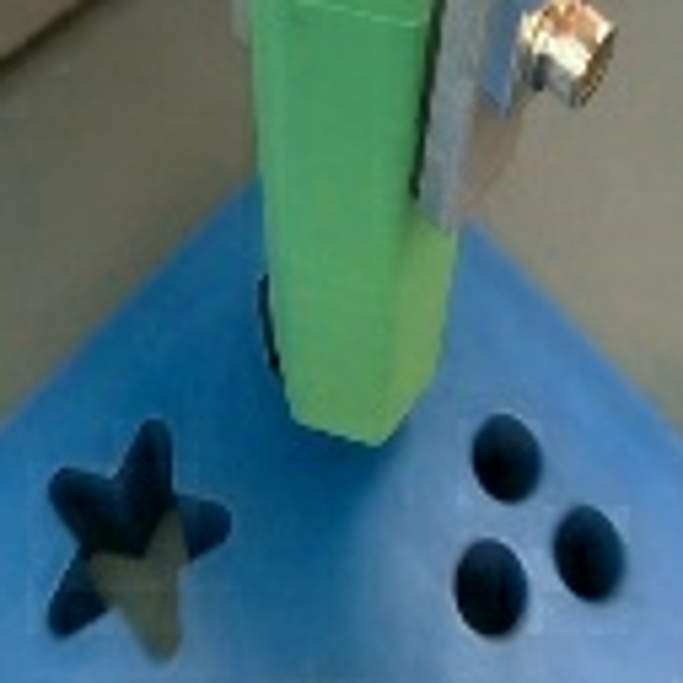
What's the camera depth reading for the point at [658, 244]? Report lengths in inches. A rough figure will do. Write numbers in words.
twelve inches

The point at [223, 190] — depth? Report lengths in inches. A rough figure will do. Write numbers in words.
twelve inches

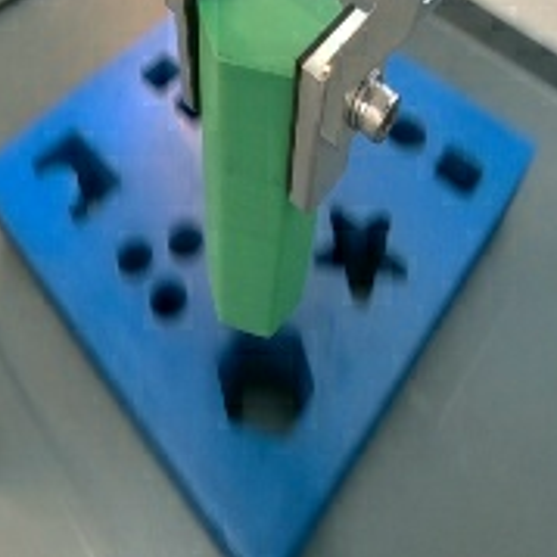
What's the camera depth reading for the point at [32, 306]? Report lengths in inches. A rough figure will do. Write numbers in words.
eleven inches

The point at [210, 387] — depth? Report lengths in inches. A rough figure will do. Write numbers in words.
eight inches

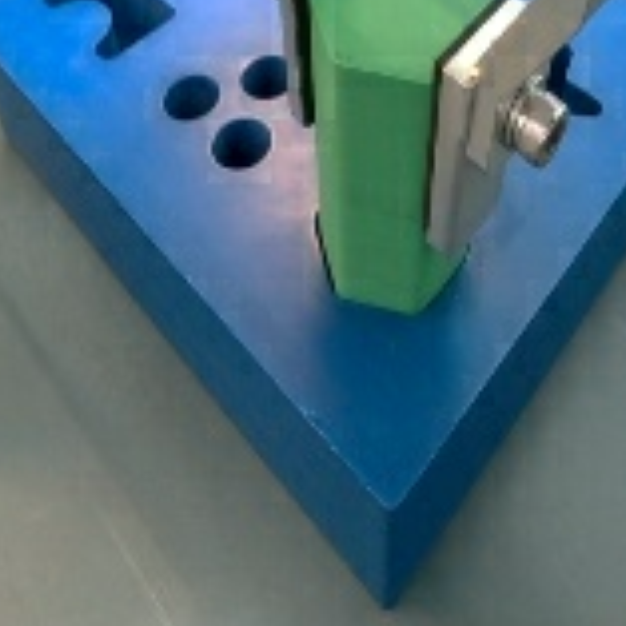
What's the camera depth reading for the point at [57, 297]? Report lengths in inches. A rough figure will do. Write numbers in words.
nine inches

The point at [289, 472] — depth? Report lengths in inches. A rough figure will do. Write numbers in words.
seven inches

